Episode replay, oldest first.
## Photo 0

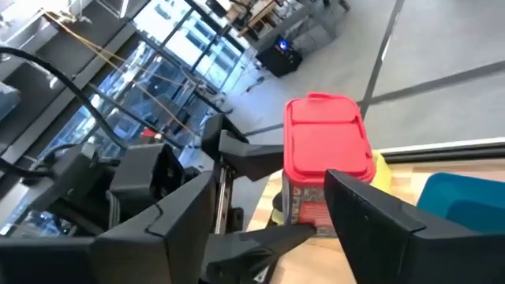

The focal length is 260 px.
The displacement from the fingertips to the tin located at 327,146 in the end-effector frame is 32 mm right, 2 mm up and 38 mm forward.
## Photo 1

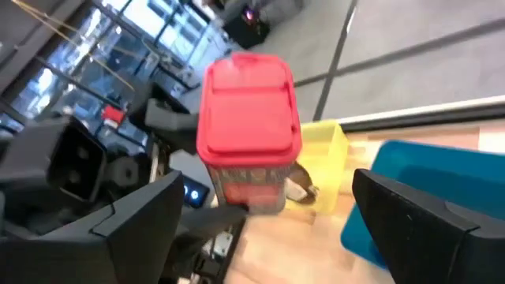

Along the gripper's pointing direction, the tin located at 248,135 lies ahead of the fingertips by 13 mm.
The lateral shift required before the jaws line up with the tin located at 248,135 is 12 mm left.
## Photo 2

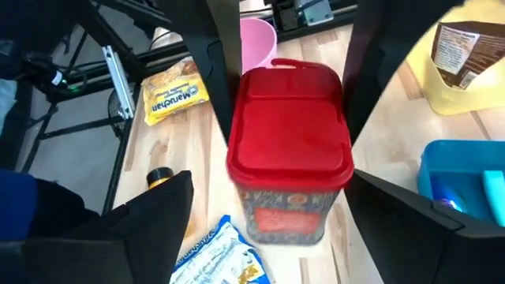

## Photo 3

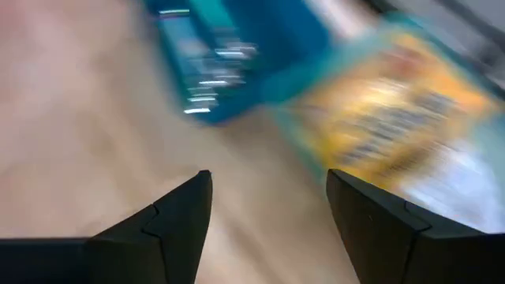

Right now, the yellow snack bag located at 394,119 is 152 mm from the gripper tips.
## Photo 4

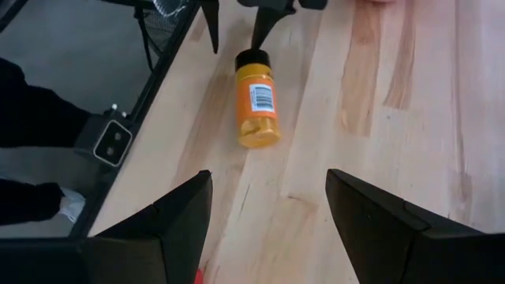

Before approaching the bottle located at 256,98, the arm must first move 5 mm left and 1 mm up.
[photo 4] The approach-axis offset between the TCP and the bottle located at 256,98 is 180 mm.
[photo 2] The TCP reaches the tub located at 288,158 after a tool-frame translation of 3 mm right, 18 mm up and 12 mm back.
